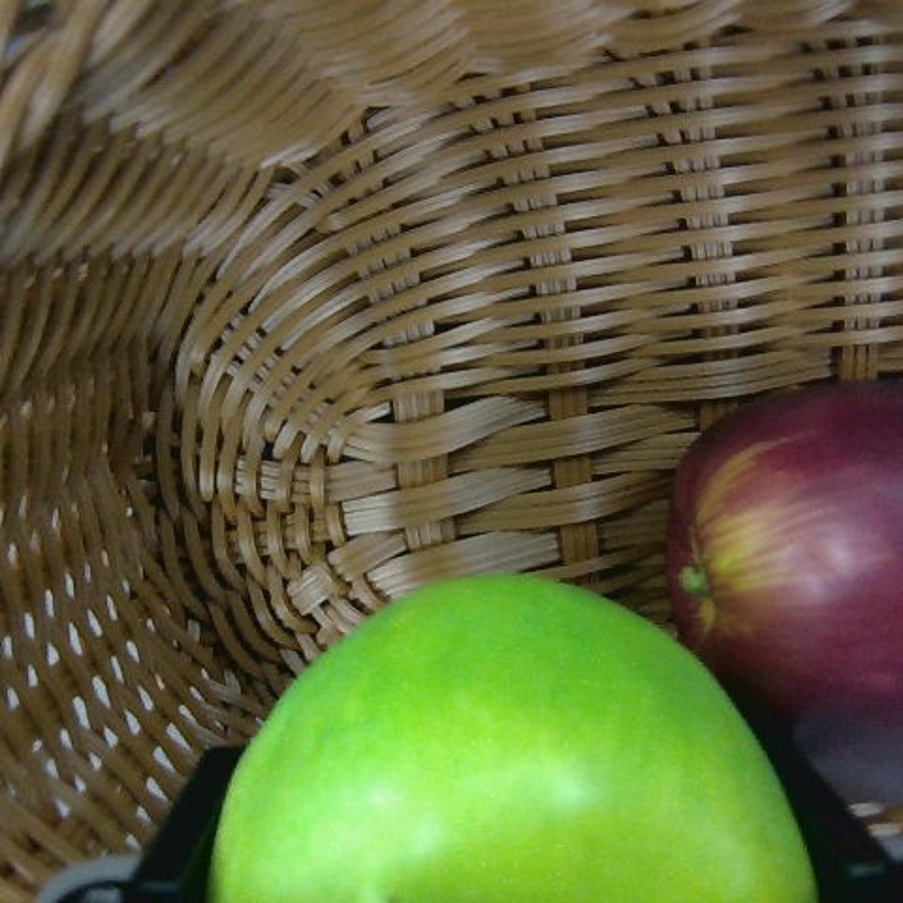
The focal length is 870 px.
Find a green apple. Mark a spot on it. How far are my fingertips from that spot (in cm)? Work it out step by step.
Where the fingertips would meet: pixel (489, 766), depth ~ 16.0 cm
Green apple: pixel (510, 742), depth ~ 11.3 cm
Forward = object depth - fingertip depth = 11.3 - 16.0 = -4.7 cm
Right of the fingertips ~ -0.1 cm
Down from the fingertips ~ -2.0 cm
Straight-line distance = sqrt(forward**2 + right**2 + down**2) = sqrt((-4.7)**2 + (-0.1)**2 + (-2.0)**2) = 5.1 cm
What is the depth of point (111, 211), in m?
0.14
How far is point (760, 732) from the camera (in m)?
0.14
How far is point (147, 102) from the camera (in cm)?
12.7
